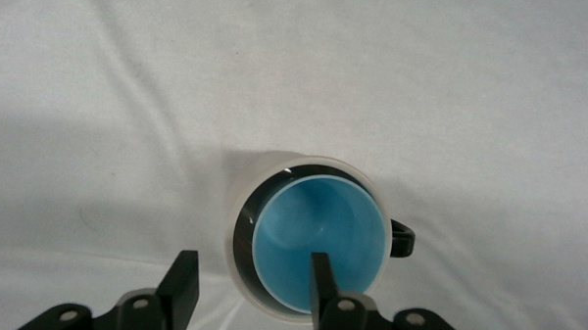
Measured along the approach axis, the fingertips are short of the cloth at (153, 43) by 4.6 inches.
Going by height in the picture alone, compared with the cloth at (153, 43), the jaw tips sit lower.
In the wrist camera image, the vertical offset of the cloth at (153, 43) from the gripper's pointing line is 4.7 inches up.
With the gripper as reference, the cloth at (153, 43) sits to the left.
